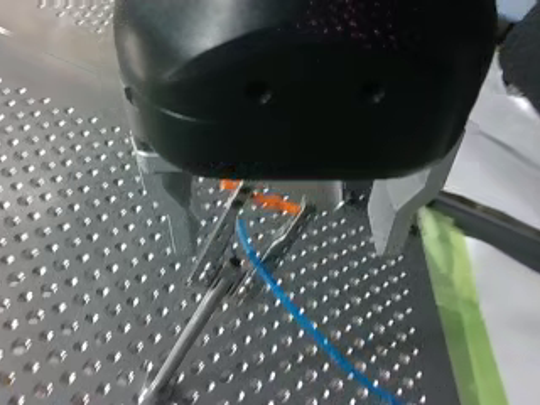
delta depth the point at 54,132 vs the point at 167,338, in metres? 0.081
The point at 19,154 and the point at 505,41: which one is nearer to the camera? point at 19,154
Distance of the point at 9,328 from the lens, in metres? 0.285
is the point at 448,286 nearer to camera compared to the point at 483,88 Yes
